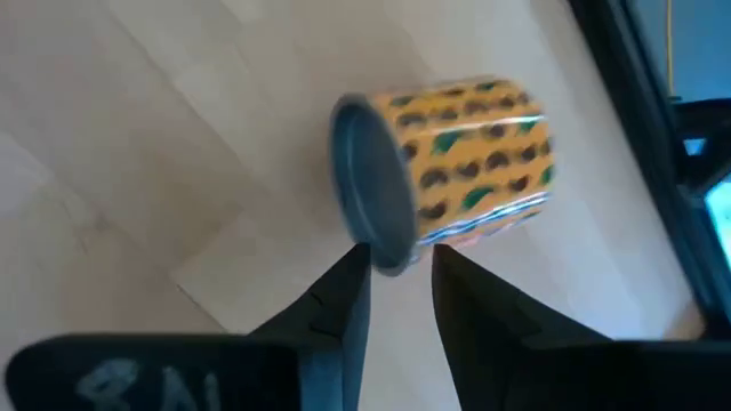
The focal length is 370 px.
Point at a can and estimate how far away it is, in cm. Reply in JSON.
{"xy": [457, 150], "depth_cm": 11.4}
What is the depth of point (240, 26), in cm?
14.0
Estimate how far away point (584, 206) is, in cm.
23.5
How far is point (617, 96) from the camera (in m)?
0.232
